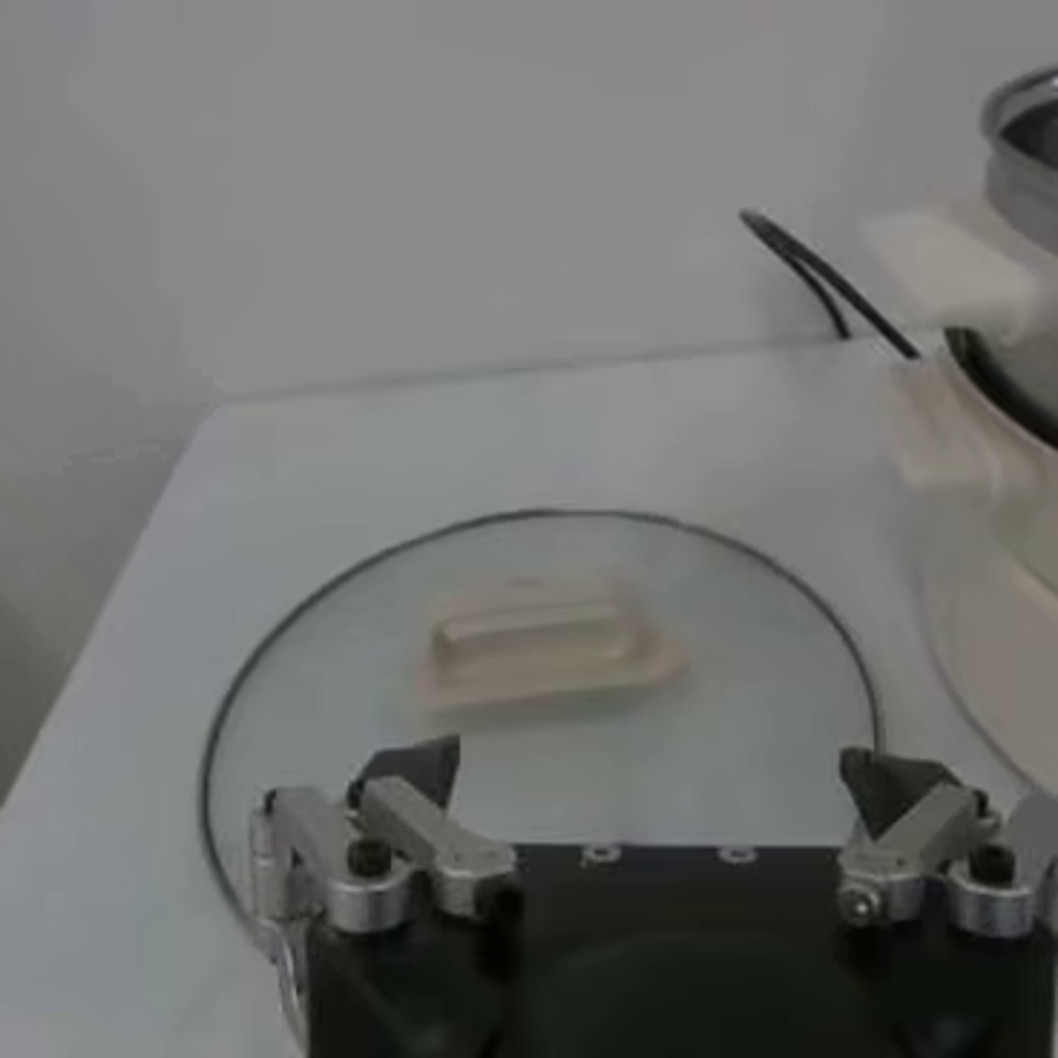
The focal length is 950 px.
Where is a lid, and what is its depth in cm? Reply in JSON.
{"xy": [639, 671], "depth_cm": 36.8}
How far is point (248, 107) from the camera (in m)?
0.533
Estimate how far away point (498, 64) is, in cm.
53.3
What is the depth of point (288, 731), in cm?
39.4
